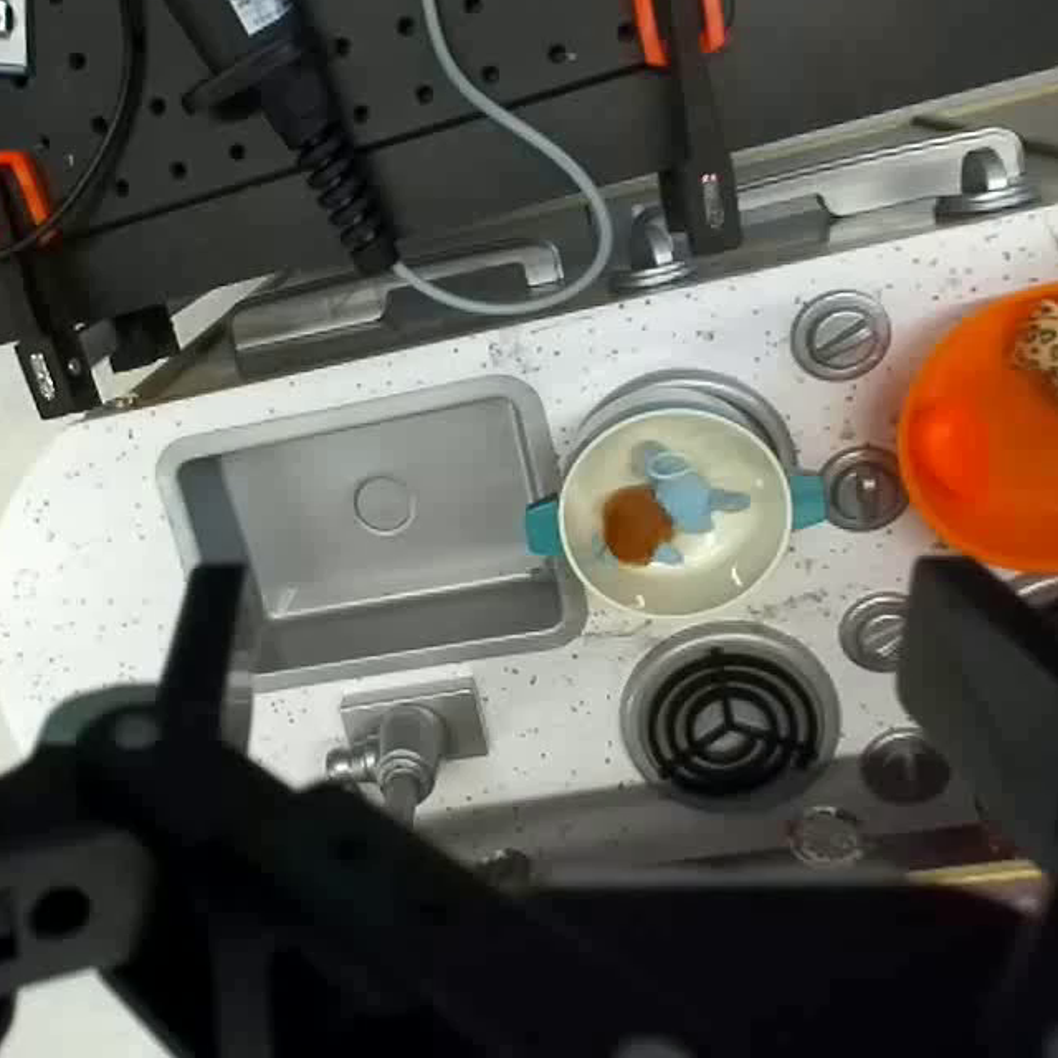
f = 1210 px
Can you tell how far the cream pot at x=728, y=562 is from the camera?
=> Depth: 69.5 cm.
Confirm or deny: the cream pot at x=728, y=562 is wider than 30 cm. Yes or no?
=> no
